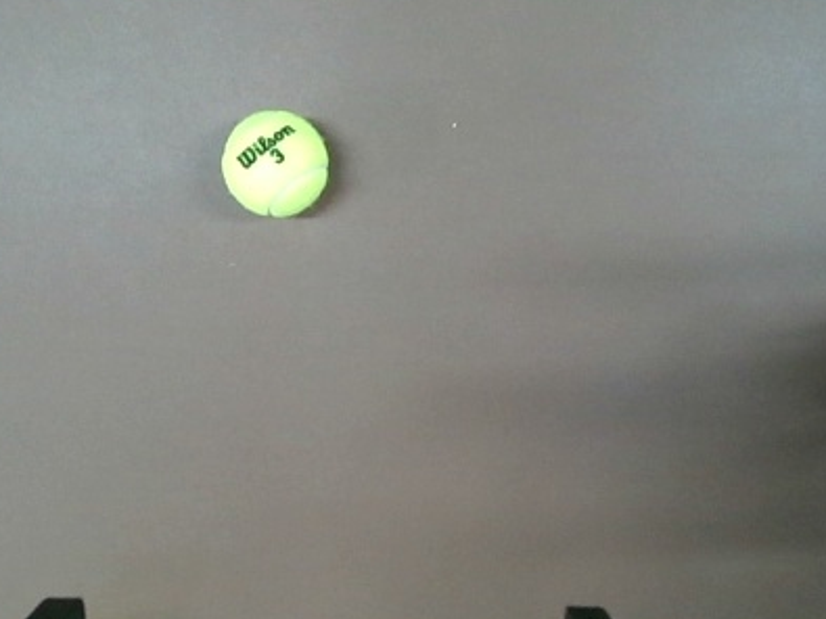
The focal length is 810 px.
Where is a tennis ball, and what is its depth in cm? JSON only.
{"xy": [274, 159], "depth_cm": 50.4}
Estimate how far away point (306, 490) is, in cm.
61.2
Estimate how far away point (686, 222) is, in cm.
56.6
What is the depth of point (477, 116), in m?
0.556
